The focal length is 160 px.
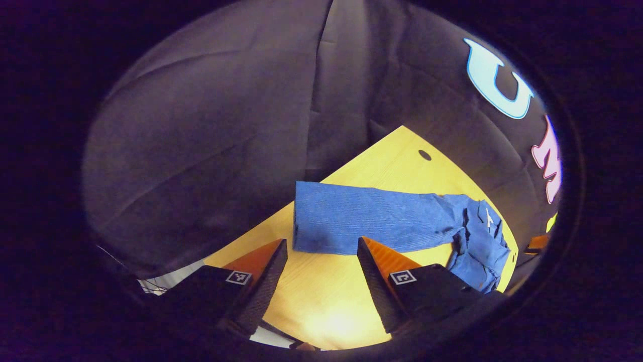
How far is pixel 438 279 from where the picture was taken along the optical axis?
0.06 meters

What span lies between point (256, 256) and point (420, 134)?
2.029 feet

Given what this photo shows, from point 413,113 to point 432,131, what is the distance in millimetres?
98

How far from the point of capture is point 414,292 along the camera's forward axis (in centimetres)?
5.3

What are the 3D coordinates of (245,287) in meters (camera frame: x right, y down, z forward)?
(-0.036, 0.055, 0.055)

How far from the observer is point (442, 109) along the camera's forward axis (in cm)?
35.3

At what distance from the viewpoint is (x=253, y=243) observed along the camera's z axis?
7.73 inches

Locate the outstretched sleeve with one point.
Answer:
(372,218)

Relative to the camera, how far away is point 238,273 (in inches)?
2.60

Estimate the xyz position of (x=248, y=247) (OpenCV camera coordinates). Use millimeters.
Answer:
(-100, 98, 191)

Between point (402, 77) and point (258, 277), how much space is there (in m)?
0.64

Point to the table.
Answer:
(321, 301)

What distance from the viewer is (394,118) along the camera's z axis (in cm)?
51.6

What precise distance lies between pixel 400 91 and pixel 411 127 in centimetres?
15.6

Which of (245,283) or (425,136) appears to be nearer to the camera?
(245,283)

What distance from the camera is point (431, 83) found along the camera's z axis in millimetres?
317

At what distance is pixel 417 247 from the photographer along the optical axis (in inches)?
8.94
